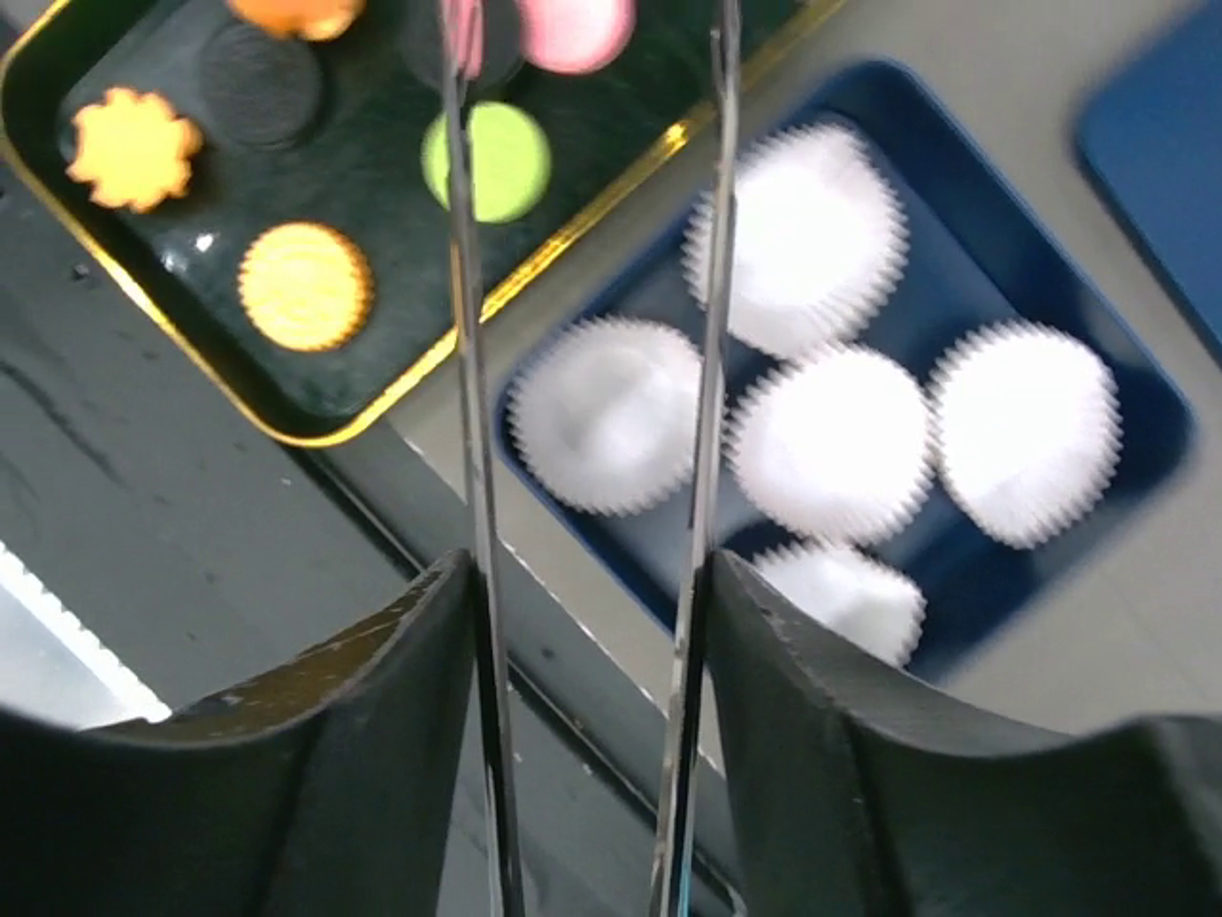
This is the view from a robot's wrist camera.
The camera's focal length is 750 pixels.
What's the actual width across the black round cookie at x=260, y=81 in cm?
About 4.6 centimetres
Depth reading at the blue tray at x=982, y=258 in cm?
About 29.2 centimetres
